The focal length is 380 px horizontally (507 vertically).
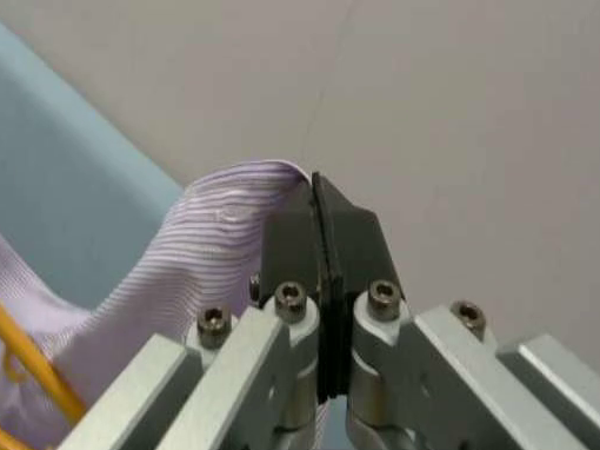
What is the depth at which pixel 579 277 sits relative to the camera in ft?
1.872

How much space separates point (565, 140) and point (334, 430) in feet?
1.547

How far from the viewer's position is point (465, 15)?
1.927 ft

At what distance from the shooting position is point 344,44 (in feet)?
2.162

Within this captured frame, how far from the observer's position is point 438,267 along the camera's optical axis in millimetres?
645

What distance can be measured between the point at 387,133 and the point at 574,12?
27.7 centimetres

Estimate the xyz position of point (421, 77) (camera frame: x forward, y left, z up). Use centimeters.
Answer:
(62.1, -19.4, 17.8)

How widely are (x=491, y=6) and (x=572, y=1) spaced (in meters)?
0.099

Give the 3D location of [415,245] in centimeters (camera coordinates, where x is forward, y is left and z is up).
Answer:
(65.5, -19.2, -2.5)

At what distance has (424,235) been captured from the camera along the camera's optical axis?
25.51 inches

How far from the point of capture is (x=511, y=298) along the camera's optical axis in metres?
0.607

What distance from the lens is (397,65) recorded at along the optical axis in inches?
24.86

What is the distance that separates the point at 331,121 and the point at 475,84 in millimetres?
232

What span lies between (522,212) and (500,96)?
0.134 m

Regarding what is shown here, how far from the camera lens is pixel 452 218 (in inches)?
24.76

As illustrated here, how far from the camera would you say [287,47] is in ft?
2.279

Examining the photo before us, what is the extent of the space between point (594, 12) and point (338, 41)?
35.7cm

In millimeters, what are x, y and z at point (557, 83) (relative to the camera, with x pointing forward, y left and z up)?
(557, -363, 151)
